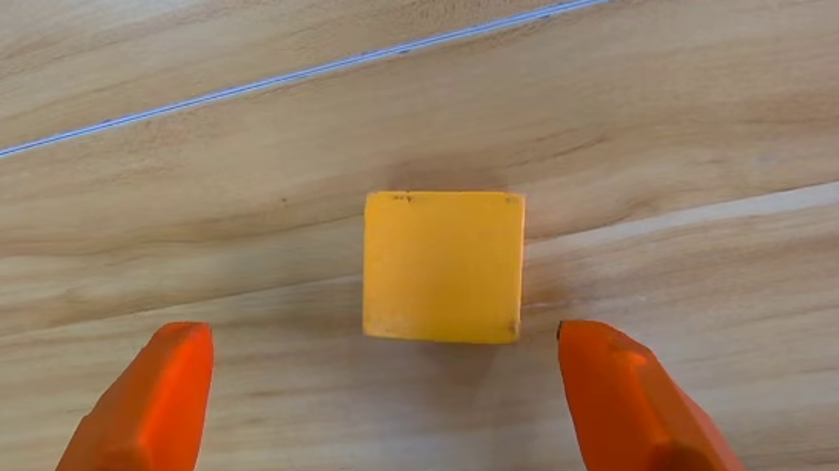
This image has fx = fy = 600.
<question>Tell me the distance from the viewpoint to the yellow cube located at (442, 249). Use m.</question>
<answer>0.150 meters</answer>
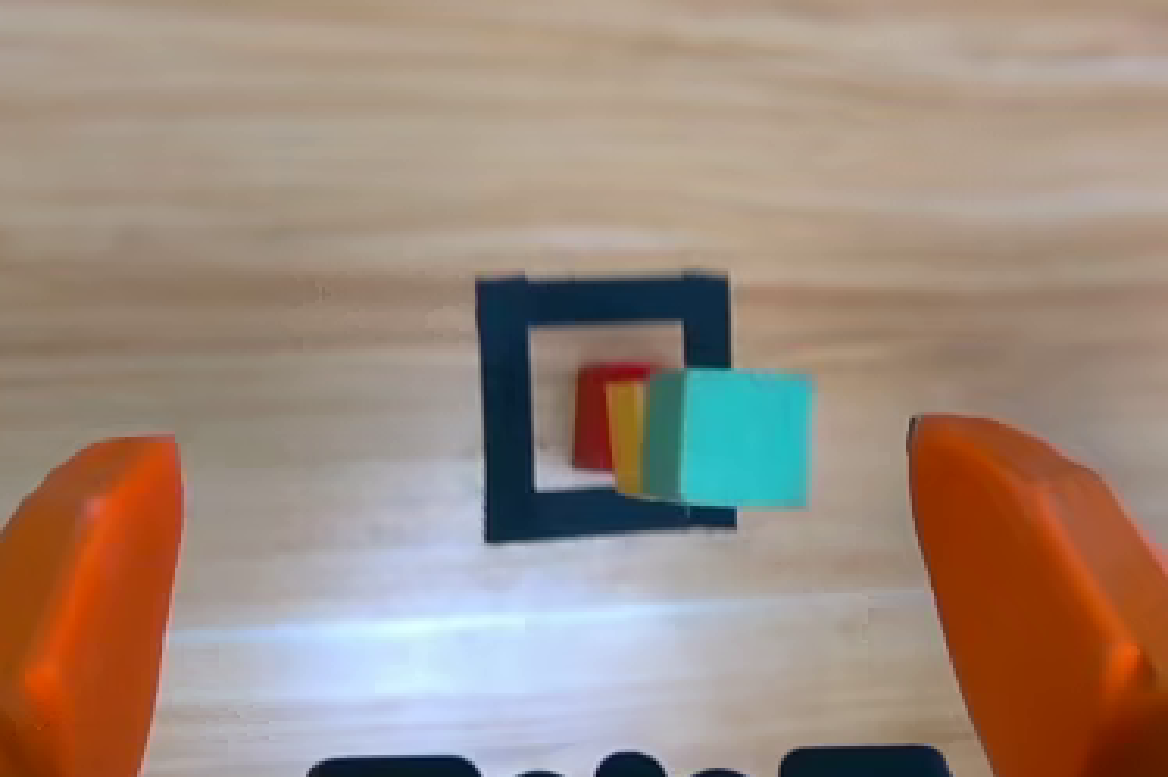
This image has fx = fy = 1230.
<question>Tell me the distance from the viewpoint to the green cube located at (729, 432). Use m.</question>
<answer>0.361 meters</answer>
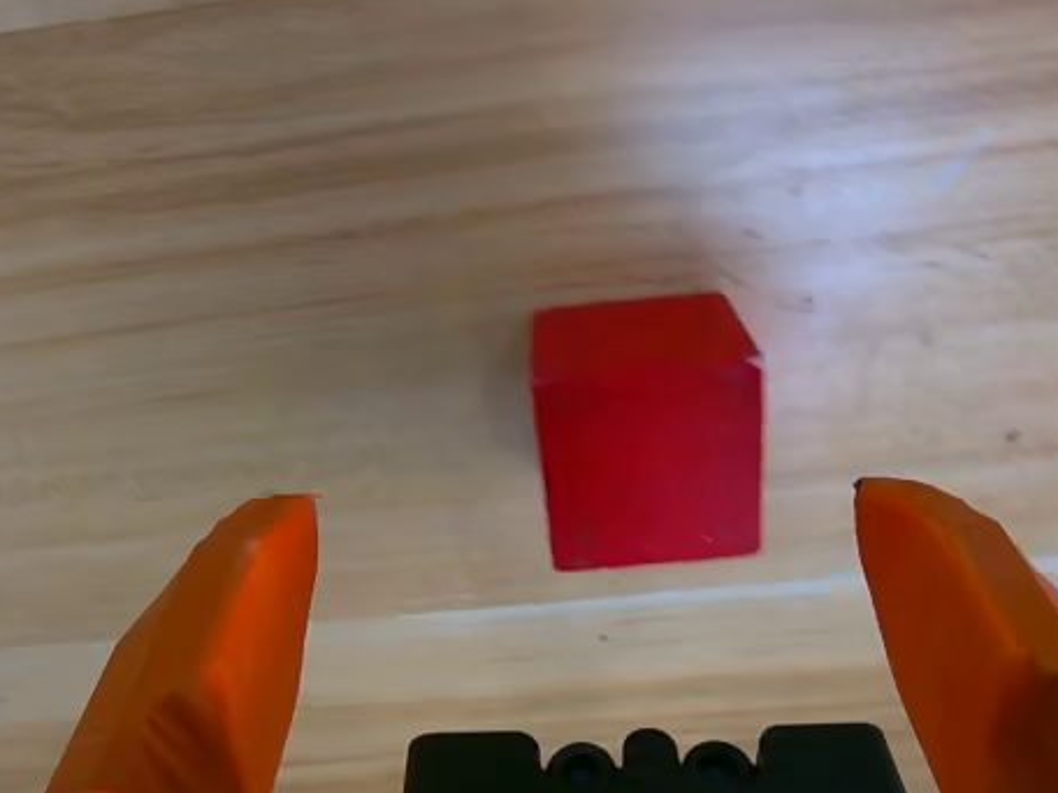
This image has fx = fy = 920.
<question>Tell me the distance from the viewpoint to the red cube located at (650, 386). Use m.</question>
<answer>0.153 meters</answer>
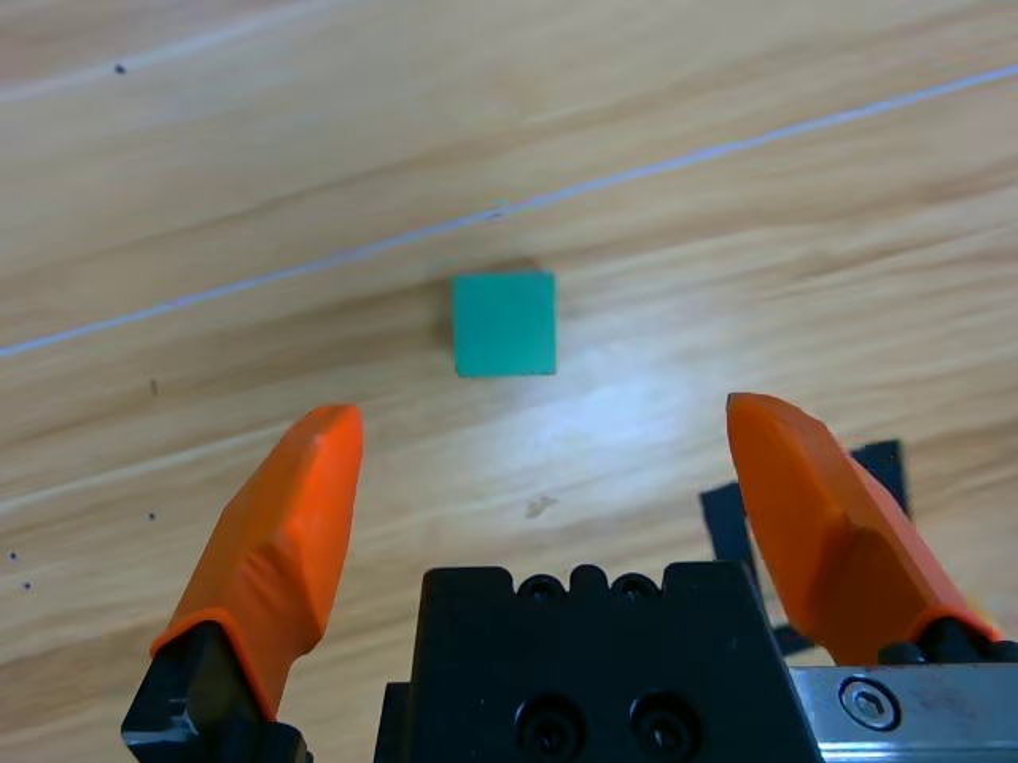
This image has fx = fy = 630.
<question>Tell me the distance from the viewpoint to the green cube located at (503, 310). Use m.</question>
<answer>0.244 meters</answer>
